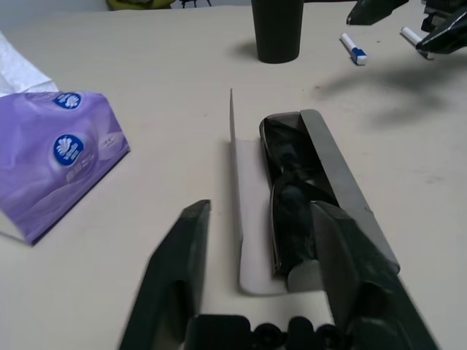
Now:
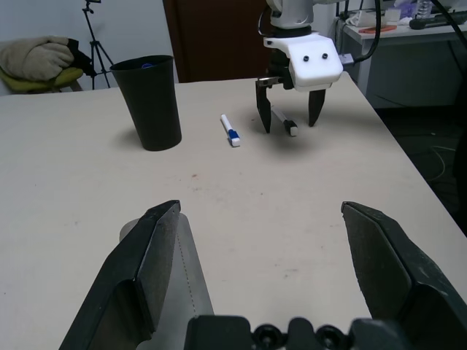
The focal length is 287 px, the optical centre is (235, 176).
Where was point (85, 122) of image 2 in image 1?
[197, 35]
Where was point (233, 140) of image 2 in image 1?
[359, 57]
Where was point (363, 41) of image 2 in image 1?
out of view
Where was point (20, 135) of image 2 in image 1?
[140, 44]
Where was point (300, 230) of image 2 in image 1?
[441, 145]
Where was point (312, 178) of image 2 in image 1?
[455, 100]
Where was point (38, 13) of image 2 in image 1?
out of view
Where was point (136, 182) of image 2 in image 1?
[258, 89]
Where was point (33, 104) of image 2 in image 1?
[145, 18]
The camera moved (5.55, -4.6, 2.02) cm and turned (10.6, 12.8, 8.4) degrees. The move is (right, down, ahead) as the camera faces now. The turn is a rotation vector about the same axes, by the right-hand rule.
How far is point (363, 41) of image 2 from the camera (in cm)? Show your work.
In image 1: out of view, so can't triangulate
Estimated depth ≈ 124.9 cm
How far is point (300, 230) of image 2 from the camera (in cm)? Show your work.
In image 1: (441, 145)
Lens distortion: small
Without the rotation = (441, 145) rotated by (-10.6, -12.8, -8.4) degrees = (353, 177)
Disparity in x = 353 − 300 = 53 px
Pixels from centre = 353 − 235 = 118 px
Depth = (focal length × move right − pixels from centre × move ahead) / disparity = (287 × 5.55 − 118 × 2.02) / 53 = (1592.85 − 238.36) / 53 = 1354.49 / 53 = 25.6 cm
